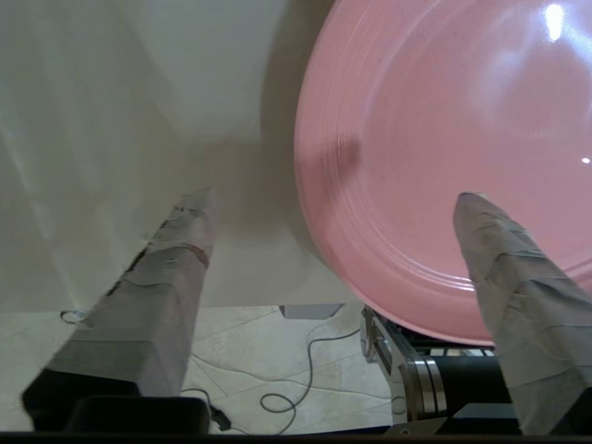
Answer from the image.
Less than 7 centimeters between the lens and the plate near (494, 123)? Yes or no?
no

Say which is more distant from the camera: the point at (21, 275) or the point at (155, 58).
In terms of distance to the camera, between the point at (21, 275) and the point at (155, 58) the larger belongs to the point at (21, 275).

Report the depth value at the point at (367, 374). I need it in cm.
From the lens, the point at (367, 374) is about 158.8 centimeters away.

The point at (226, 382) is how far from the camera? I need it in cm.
The depth of the point at (226, 382) is 163.9 centimeters.

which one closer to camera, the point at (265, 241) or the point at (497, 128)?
Between the point at (265, 241) and the point at (497, 128), the one that comes first in depth is the point at (497, 128).

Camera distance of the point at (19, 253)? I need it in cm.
From where the picture was taken, the point at (19, 253) is about 21.3 centimeters away.

